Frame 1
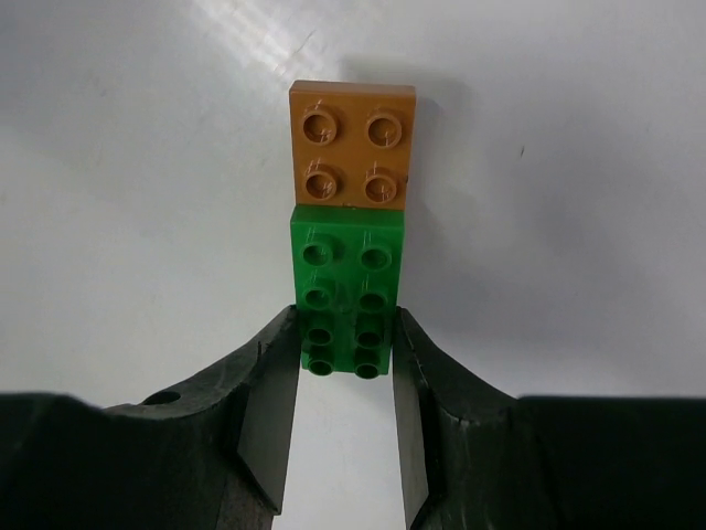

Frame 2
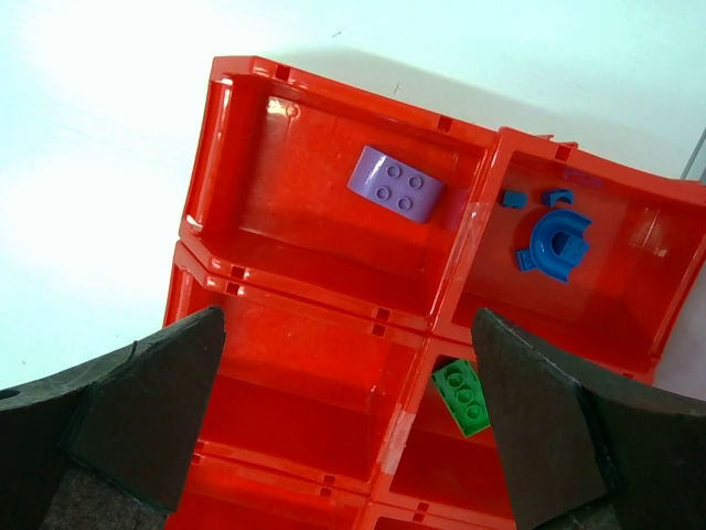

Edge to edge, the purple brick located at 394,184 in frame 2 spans 0.03 m.
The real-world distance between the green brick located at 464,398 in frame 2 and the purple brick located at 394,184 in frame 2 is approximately 0.17 m.
